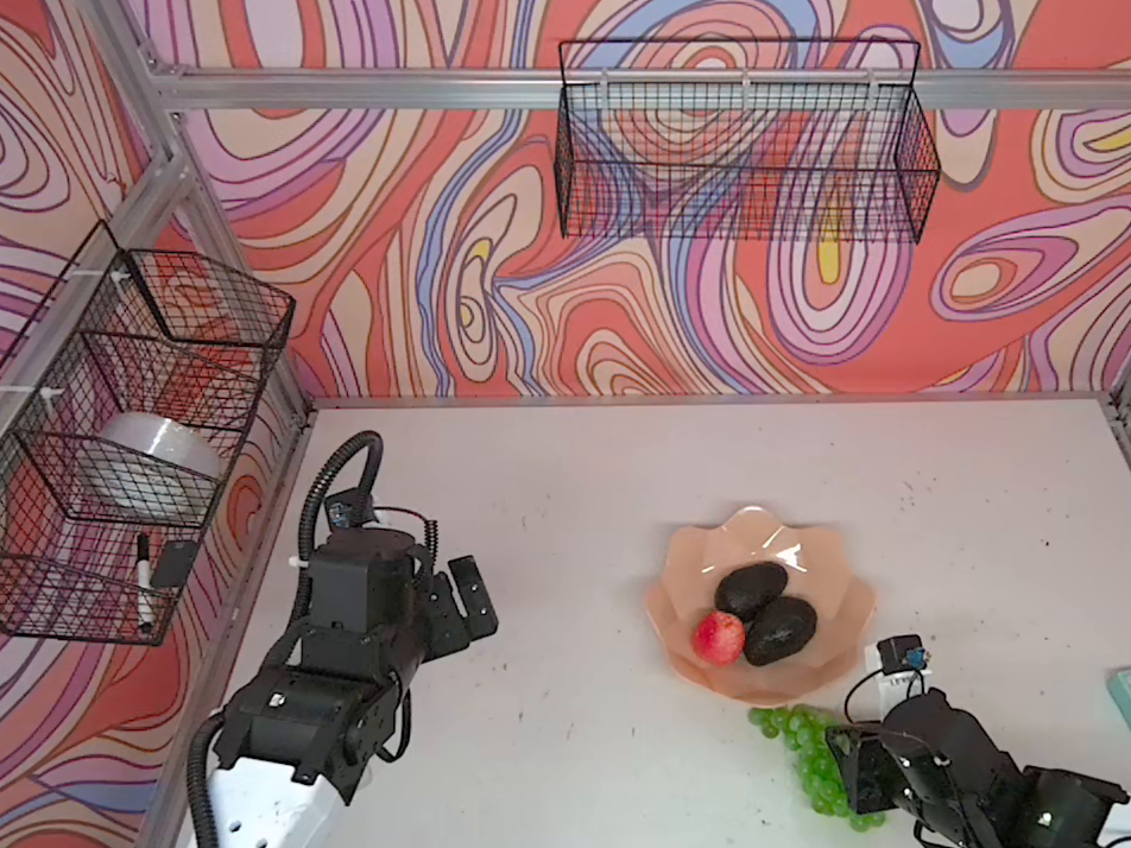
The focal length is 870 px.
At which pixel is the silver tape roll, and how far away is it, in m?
(169, 436), 0.752 m
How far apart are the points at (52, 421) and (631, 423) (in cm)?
69.5
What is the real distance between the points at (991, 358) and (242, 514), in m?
1.044
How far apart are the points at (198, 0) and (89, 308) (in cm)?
33.6
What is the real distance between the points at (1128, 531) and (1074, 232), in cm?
38.6
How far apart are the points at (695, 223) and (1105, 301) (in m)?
0.566
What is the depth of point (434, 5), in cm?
88.1
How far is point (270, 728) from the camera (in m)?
0.499
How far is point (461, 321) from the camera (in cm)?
117.5
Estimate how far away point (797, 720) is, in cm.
89.0
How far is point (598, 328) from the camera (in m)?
1.189
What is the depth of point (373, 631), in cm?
55.1
